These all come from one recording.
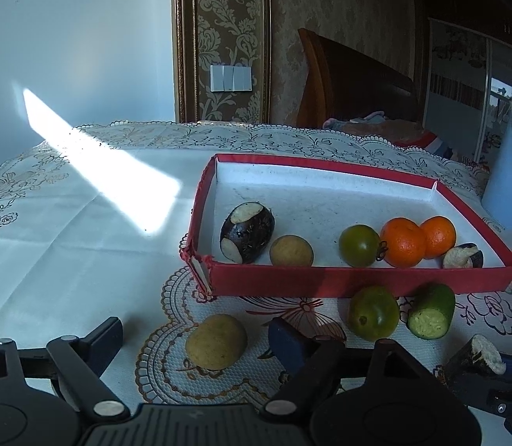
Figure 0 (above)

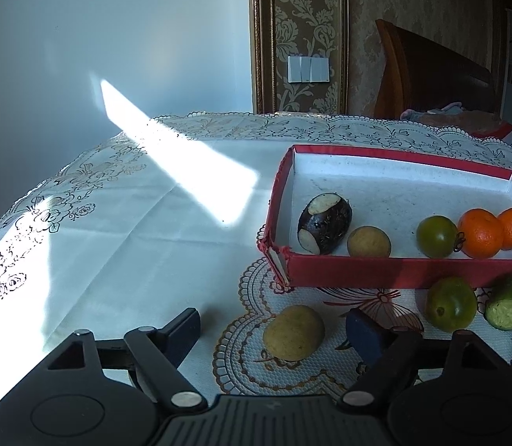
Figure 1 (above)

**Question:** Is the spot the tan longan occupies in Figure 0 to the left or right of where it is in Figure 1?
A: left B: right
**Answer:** A

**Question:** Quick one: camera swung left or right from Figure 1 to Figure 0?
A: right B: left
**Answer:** A

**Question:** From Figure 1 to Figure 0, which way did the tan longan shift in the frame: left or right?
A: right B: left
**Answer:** B

